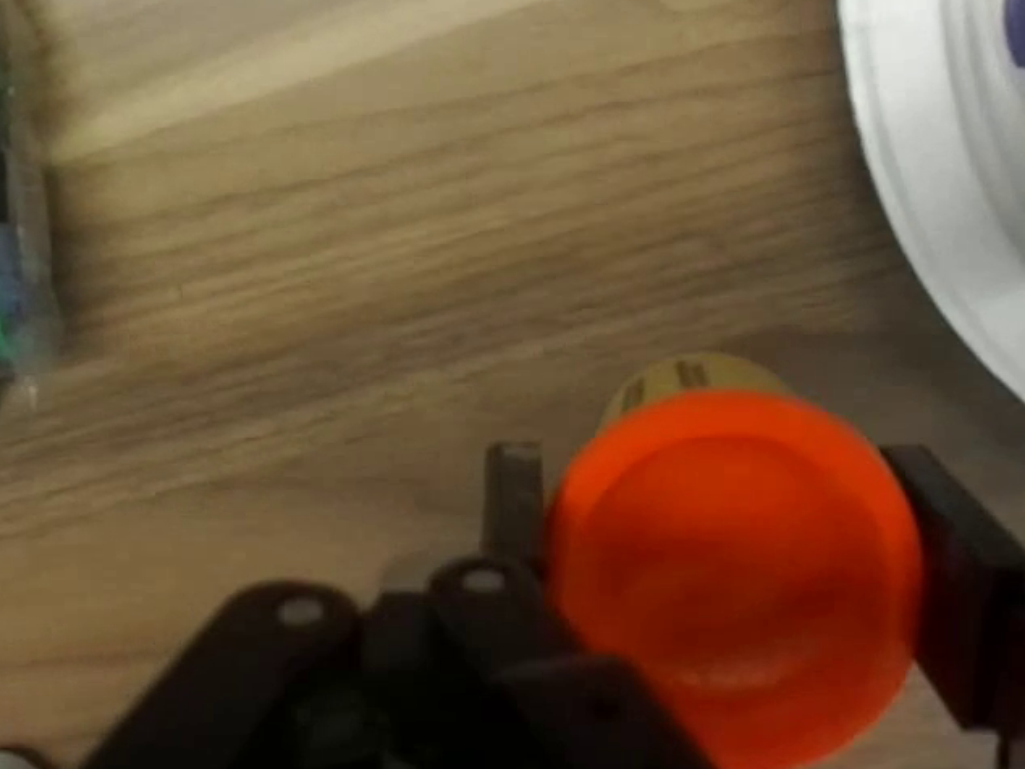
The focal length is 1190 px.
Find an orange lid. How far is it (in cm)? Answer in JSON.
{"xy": [731, 519], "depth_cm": 15.2}
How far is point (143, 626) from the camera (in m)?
0.270
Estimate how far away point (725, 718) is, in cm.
15.4
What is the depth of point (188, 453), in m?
0.256
